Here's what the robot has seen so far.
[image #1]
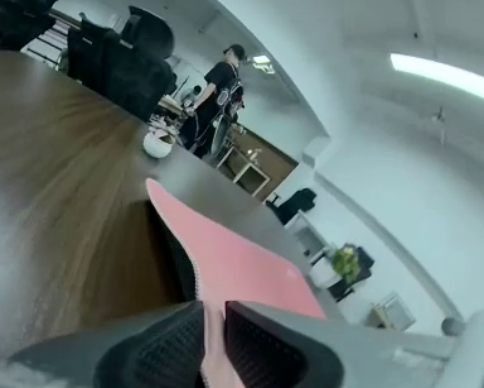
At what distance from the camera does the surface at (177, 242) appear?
Close to 20.1 cm.
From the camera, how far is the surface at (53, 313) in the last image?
I'd say 6.9 cm.
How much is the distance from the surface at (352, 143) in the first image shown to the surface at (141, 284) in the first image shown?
That's roughly 383.6 cm.
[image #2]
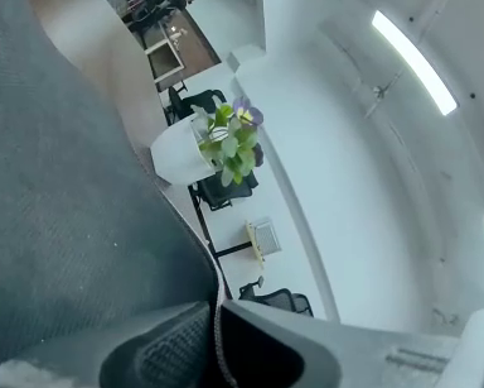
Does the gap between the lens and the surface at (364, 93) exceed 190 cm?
yes
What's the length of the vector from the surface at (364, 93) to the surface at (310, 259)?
Approximately 244.9 cm.
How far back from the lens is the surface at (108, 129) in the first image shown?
About 32.6 cm from the camera.
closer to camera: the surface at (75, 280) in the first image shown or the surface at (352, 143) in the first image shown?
The surface at (75, 280) in the first image shown, I think.
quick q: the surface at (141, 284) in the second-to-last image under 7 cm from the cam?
no
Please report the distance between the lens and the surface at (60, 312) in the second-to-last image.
Somewhere near 7.2 cm.
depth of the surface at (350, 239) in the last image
Estimated at 240.1 cm.
